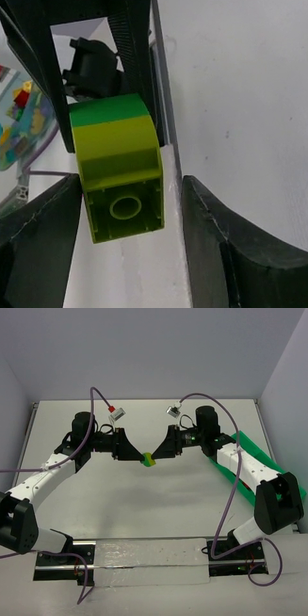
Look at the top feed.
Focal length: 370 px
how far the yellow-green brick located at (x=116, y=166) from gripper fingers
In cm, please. 1.4
